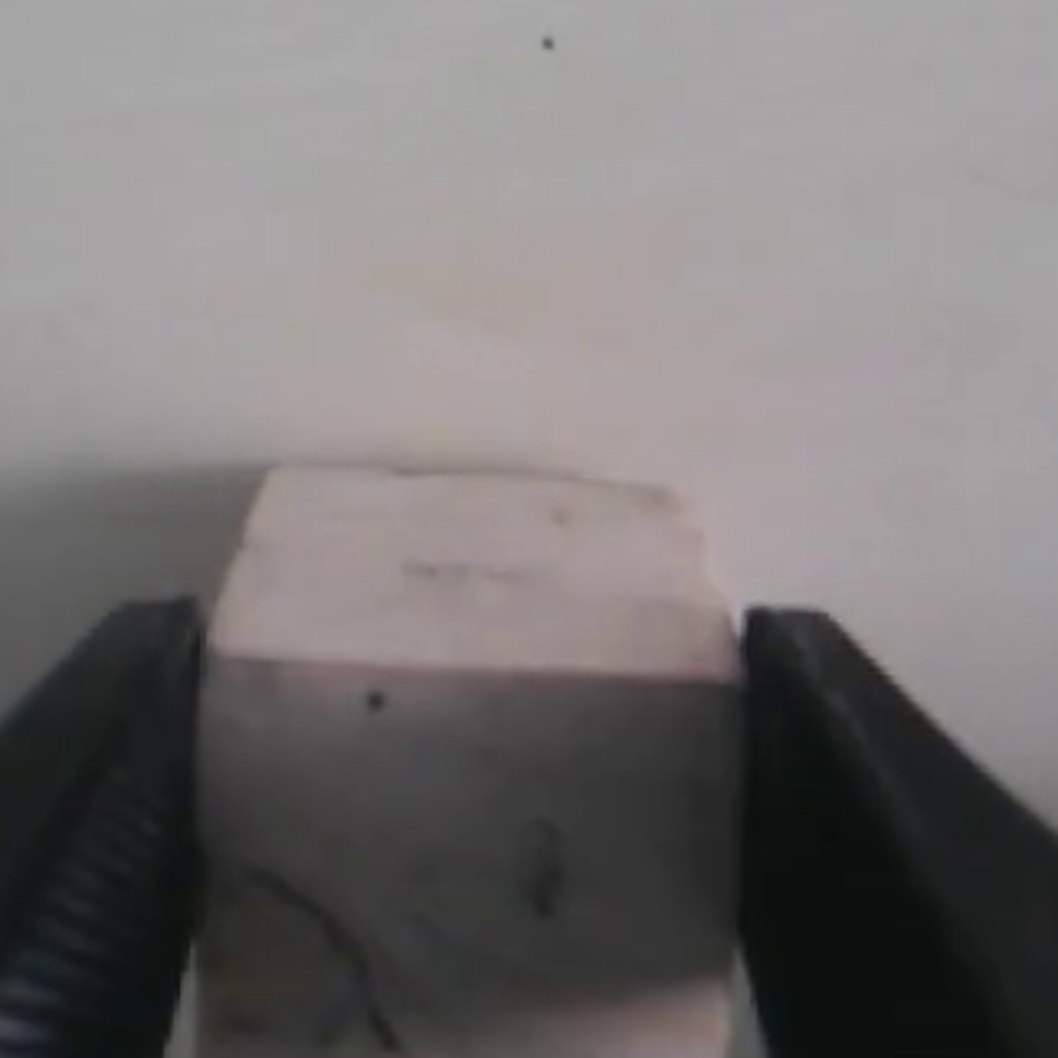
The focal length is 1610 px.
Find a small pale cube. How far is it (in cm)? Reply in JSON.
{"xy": [470, 705], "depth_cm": 9.9}
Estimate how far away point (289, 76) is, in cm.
15.1
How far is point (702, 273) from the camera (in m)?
0.153
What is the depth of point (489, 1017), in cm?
10.0
